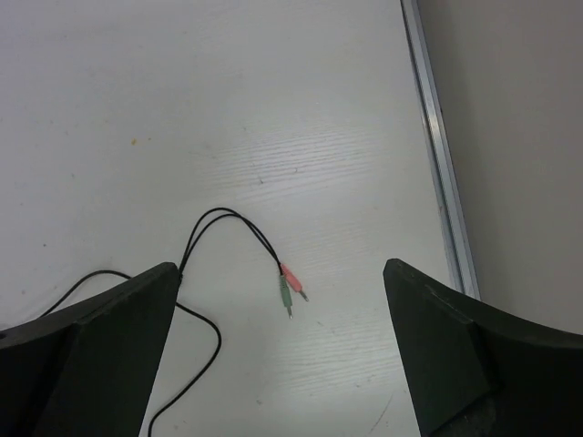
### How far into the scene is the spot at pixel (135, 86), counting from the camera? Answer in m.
0.37 meters.

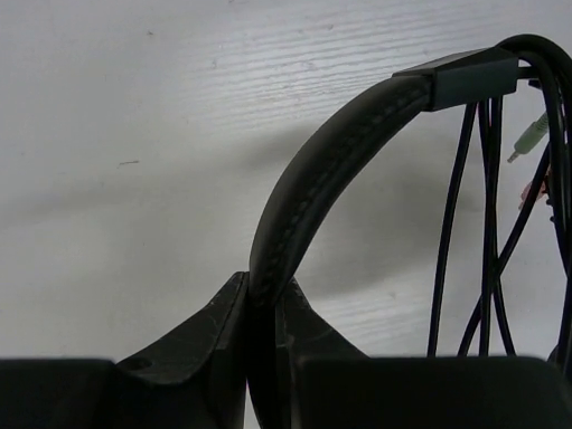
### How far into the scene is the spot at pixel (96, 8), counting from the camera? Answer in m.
0.21 meters.

